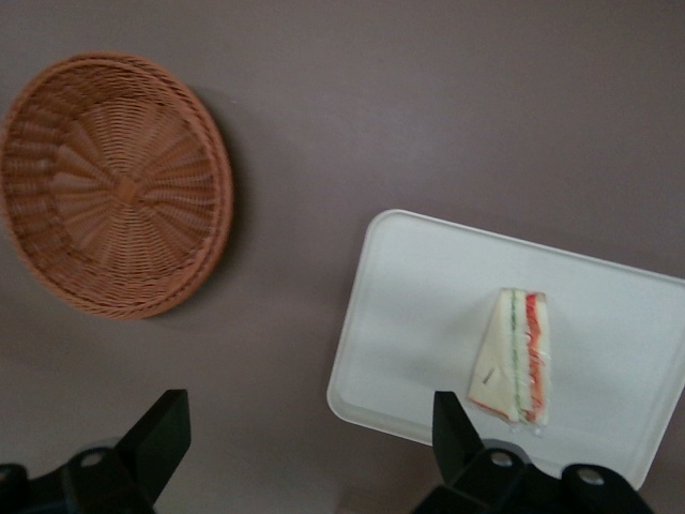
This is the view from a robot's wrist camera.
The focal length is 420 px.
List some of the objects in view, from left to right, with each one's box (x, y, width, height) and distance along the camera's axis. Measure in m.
brown wicker basket: [0, 54, 232, 265]; 0.502 m
white plastic tray: [328, 210, 357, 277]; 0.482 m
wrapped sandwich: [469, 289, 81, 137]; 0.429 m

